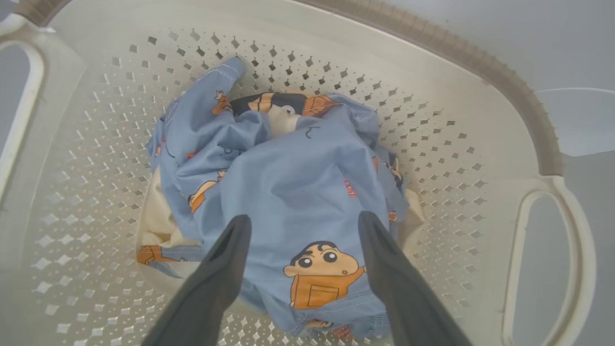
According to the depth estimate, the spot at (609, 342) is 285 mm from the camera.
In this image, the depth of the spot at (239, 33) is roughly 162 mm.
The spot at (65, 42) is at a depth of 127 mm.
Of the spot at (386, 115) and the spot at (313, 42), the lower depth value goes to the spot at (313, 42).
